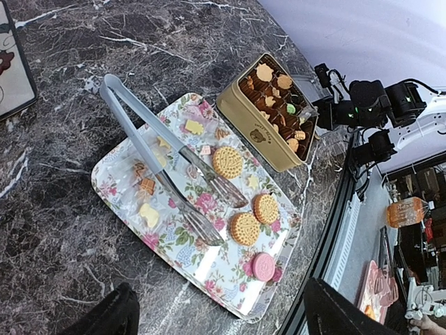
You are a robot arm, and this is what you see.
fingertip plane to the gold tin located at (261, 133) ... 31.2 centimeters
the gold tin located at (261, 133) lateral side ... right
